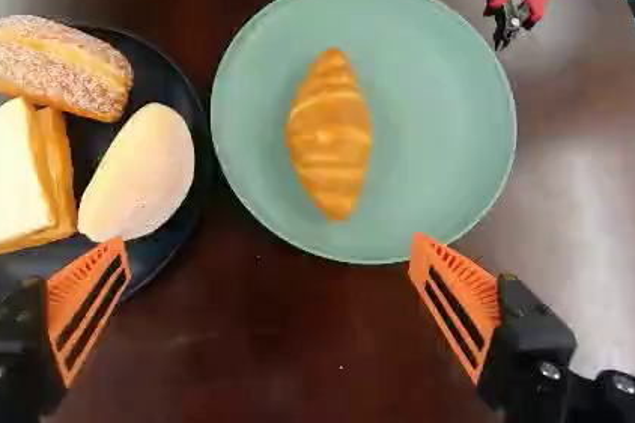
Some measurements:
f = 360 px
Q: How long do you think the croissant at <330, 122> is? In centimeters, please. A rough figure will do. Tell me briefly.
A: Around 14 cm, longest side.
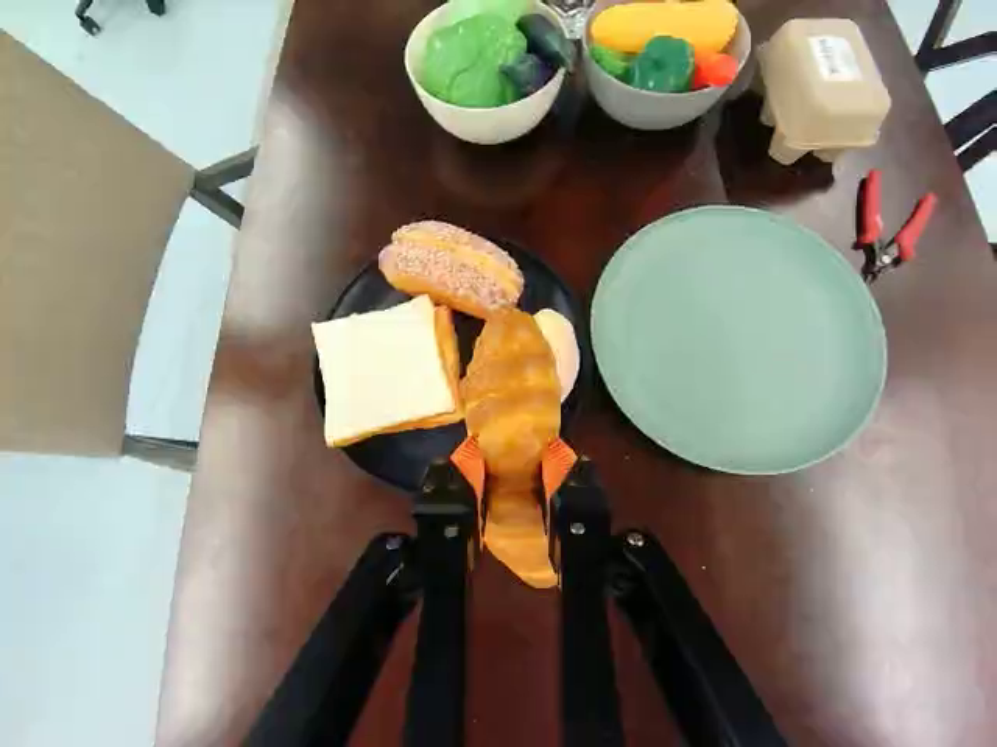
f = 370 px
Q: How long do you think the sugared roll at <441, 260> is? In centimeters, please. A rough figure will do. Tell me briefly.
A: Around 12 cm, longest side.
